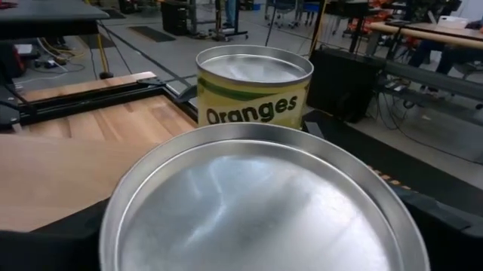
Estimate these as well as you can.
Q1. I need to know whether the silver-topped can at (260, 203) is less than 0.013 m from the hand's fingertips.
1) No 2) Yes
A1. 1) No

